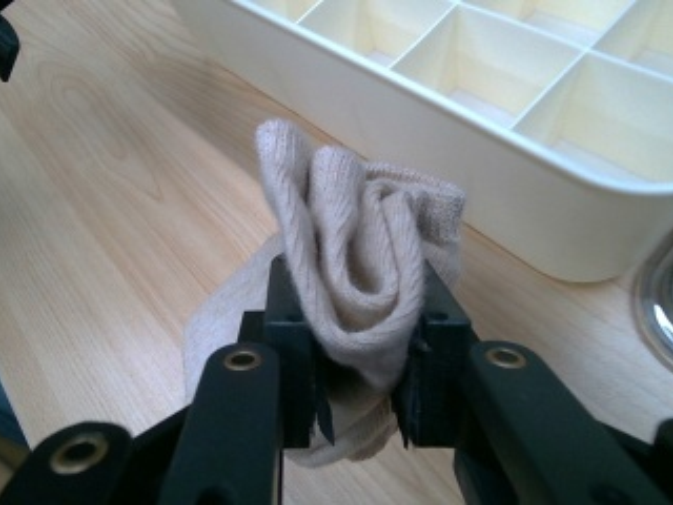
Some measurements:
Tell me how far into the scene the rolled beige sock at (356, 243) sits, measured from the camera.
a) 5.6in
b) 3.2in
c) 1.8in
b
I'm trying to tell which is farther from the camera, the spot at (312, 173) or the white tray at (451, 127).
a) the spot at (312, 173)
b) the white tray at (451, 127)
b
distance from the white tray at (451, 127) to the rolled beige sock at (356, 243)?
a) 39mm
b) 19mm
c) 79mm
c
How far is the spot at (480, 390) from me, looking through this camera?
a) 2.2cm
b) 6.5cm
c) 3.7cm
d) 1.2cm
b
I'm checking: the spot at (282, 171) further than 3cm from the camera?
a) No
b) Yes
b
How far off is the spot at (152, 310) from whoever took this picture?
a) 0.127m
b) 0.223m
b
